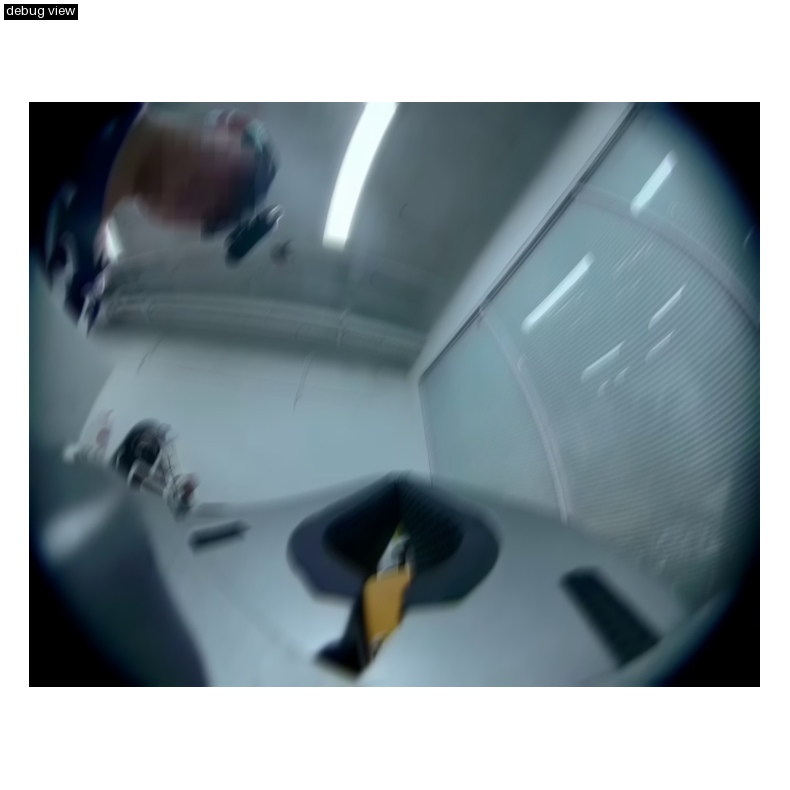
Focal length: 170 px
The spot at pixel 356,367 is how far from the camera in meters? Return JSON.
{"value_m": 2.20}
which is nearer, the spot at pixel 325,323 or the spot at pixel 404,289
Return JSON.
{"value": "spot at pixel 325,323"}
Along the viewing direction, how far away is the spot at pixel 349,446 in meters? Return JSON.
{"value_m": 1.64}
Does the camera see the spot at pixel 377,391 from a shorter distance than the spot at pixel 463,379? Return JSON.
{"value": false}
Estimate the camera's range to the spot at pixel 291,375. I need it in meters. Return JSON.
{"value_m": 1.80}
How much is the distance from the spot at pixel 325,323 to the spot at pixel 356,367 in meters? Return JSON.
{"value_m": 0.68}
